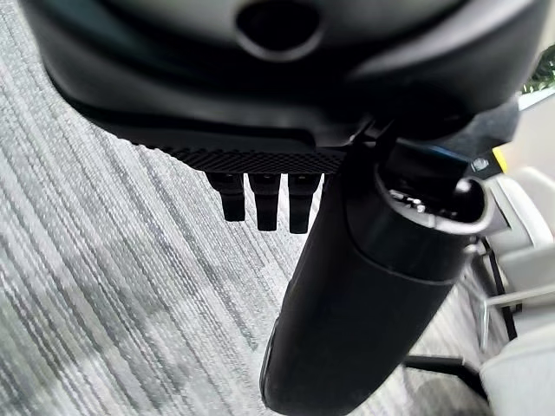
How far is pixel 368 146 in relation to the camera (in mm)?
62

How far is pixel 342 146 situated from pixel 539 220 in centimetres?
147.3

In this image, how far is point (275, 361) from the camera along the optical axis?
92 mm

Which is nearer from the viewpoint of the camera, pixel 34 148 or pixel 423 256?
pixel 423 256

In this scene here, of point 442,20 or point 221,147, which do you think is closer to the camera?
point 442,20

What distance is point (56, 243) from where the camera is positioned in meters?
0.179

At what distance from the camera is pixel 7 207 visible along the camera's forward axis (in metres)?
0.166

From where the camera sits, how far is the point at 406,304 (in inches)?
2.48

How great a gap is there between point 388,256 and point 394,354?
3.3 centimetres

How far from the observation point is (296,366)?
3.30 inches

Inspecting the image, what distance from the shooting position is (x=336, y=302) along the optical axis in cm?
6.9

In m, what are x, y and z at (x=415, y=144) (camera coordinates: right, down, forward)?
(0.027, -0.016, 0.055)

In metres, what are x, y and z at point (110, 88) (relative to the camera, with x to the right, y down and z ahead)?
(-0.034, -0.025, 0.050)

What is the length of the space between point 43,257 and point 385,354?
212mm

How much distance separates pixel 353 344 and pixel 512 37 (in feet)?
0.243

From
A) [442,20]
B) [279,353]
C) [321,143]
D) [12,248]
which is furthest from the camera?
[12,248]

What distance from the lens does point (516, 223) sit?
1.132m

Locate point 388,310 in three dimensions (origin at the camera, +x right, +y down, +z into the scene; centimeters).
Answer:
(2.4, 2.3, 6.5)

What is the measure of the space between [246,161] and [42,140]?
0.213 metres

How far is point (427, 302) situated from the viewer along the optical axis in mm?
62

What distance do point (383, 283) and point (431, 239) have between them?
1.5 centimetres

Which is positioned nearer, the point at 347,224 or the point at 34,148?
the point at 347,224

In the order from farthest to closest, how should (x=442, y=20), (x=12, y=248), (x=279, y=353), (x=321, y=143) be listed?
(x=12, y=248)
(x=279, y=353)
(x=321, y=143)
(x=442, y=20)
